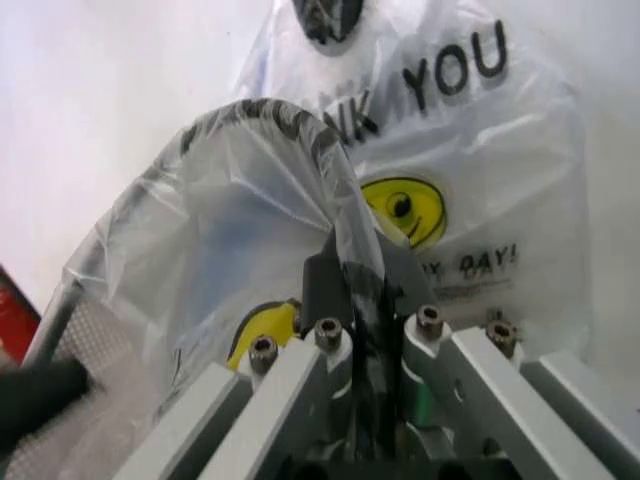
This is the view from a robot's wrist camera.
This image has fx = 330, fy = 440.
distance from camera to the spot at <600, 200>? Measure in mm.
Answer: 321 mm
Need depth of the spot at <598, 219> from the camera. Measure in mm.
Answer: 328 mm
From the camera's point of view, is the spot at <625, 32> more than 500 mm away? Return a boolean.
Answer: false
Say how far the spot at <625, 32> is from the spot at <600, 200>. Measure in mm.
Answer: 117 mm
How far does the spot at <114, 327> lie from the point of view of this shot? Measure in mm.
Answer: 199 mm
How far off is the spot at <205, 151> from whoever took this picture? Measure in mm.
Answer: 168 mm
